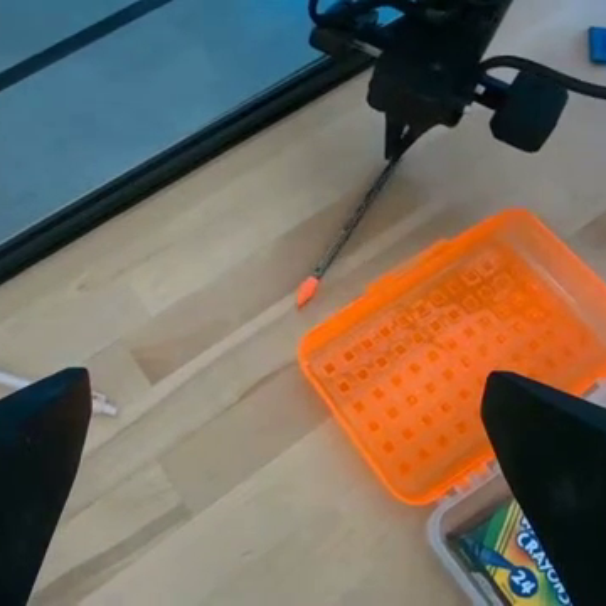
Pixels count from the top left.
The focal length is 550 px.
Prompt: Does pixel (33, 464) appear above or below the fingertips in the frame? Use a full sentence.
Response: In the frame, pixel (33, 464) is below the fingertips.

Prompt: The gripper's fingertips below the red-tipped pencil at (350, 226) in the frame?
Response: Yes.

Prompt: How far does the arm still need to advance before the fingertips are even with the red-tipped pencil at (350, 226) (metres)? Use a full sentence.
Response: Along the tool axis, the red-tipped pencil at (350, 226) sits beyond the tool tip by 0.351 metres.

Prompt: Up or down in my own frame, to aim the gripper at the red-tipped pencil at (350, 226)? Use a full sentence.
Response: In the end effector's frame, the vertical direction toward the red-tipped pencil at (350, 226) is down.

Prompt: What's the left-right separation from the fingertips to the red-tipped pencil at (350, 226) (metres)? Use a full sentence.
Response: The lateral shift required before the jaws line up with the red-tipped pencil at (350, 226) is 0.084 metres right.

